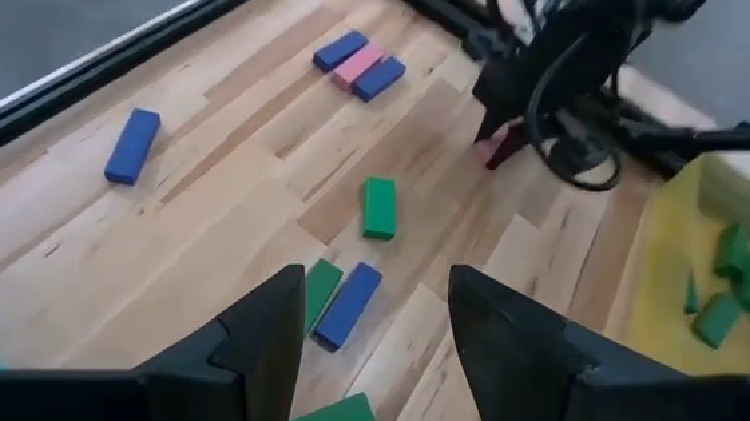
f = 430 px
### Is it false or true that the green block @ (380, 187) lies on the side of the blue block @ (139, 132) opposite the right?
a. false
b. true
a.

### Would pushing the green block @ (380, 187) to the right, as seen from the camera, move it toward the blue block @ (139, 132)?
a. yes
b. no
b.

